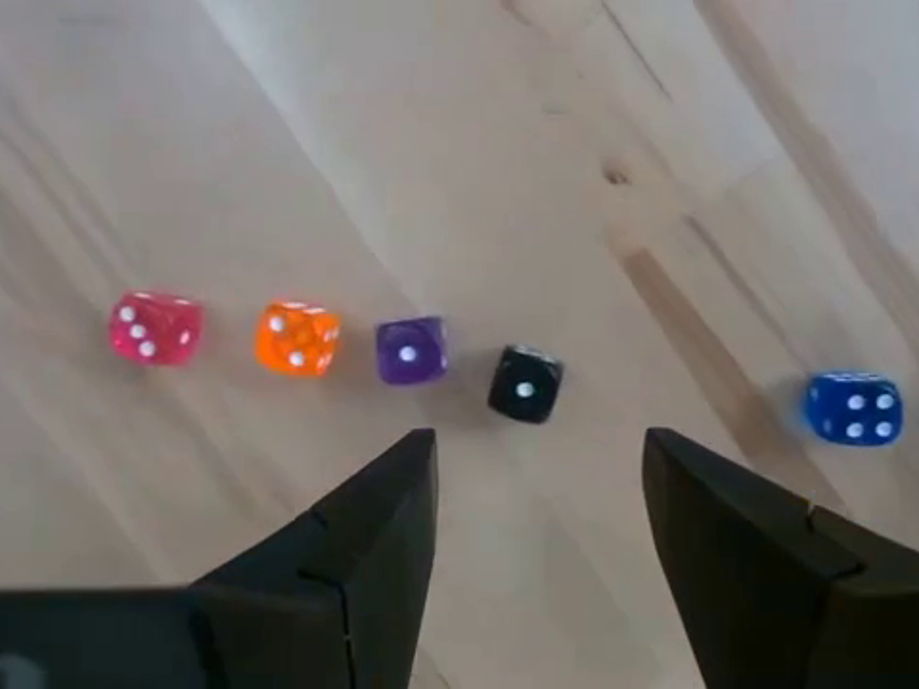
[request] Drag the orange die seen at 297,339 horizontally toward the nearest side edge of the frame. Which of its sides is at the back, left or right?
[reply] Right.
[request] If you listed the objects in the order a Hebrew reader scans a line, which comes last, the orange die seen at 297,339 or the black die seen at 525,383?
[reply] The orange die.
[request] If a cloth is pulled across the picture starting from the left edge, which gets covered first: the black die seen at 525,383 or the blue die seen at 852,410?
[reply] The black die.
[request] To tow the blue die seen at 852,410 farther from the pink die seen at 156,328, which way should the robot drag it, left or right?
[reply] Right.
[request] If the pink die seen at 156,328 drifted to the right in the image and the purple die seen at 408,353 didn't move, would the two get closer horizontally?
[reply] Yes.
